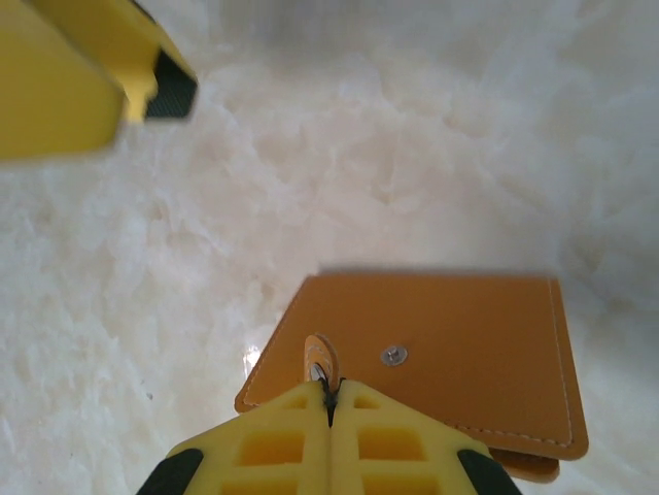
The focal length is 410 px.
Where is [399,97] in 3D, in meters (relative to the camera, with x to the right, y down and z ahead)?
(0.033, -0.073, 0.191)

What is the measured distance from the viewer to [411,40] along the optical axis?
191 millimetres

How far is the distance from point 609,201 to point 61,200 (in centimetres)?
33.5

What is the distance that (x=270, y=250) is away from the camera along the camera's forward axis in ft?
0.700

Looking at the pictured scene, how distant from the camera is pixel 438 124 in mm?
182

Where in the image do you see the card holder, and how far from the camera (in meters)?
(452, 361), 0.125 meters

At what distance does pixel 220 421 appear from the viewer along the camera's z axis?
216 millimetres

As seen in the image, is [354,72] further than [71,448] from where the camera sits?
No

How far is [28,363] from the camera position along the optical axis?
291 millimetres

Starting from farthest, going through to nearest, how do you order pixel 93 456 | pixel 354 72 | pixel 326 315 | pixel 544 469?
pixel 93 456
pixel 354 72
pixel 326 315
pixel 544 469

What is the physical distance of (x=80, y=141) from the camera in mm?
83

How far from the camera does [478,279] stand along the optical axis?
0.159m

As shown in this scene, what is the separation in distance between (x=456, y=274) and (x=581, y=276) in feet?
0.151

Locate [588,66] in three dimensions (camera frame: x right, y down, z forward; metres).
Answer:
(0.103, -0.073, 0.159)

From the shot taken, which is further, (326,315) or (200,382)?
(200,382)

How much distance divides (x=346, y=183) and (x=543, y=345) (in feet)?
0.372

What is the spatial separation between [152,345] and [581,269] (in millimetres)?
226

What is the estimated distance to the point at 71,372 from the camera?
0.887 ft
